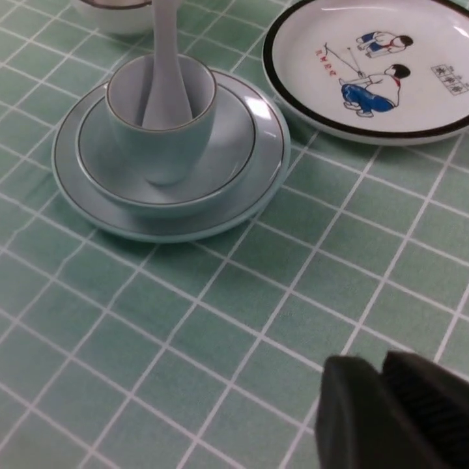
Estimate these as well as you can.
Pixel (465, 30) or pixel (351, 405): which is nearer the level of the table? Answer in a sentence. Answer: The one that's lower is pixel (465, 30).
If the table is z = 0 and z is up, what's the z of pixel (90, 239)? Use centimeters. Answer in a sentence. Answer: Relative to the table, the height of pixel (90, 239) is 0.0 centimeters.
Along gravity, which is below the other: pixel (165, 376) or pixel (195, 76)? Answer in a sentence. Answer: Of pixel (165, 376) and pixel (195, 76), pixel (165, 376) is lower.
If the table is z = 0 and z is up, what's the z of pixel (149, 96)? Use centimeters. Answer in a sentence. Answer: Pixel (149, 96) is 7.6 centimeters above the table.
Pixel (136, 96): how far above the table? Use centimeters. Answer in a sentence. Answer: Pixel (136, 96) is 7.9 centimeters above the table.
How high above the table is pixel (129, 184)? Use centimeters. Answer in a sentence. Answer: Measured up from the table, pixel (129, 184) is at 1.7 centimeters.
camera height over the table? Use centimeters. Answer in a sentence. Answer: The camera is 35.5 centimeters above the table.
